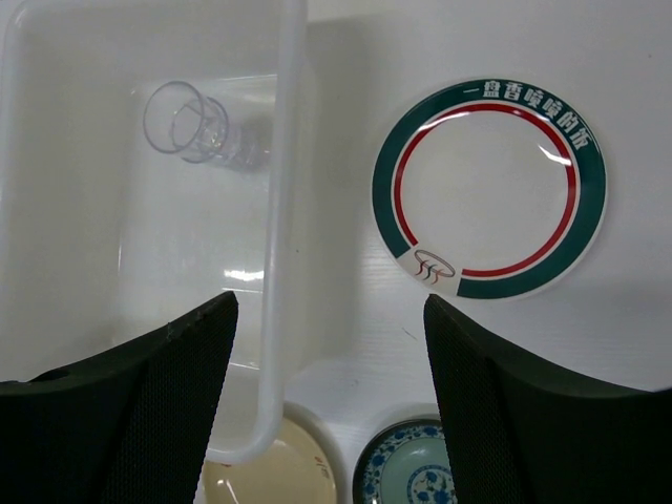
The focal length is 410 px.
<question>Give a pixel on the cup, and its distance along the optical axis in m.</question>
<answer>[200, 130], 0.36 m</answer>
